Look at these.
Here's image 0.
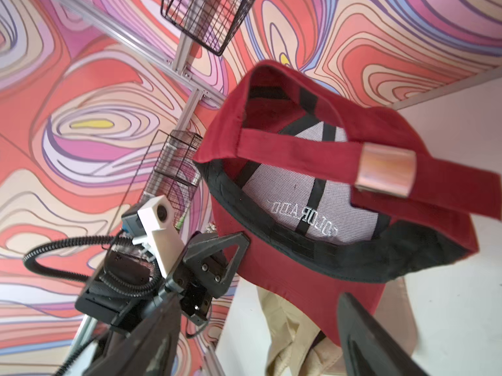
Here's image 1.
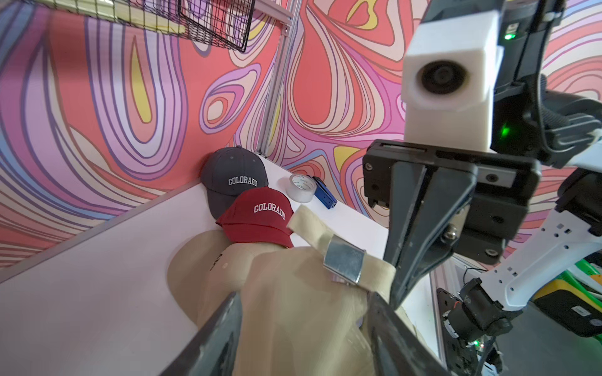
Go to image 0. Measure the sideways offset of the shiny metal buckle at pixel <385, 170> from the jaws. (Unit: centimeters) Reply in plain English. Estimate: 5.1 cm to the right.
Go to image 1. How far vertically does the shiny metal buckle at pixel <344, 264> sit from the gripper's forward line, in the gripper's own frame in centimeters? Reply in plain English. Around 0.5 cm up, I think.
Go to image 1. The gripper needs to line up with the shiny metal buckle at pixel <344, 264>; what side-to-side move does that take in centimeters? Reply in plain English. 2.2 cm to the right, roughly.
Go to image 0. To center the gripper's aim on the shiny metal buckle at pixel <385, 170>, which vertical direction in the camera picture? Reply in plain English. Direction: up.
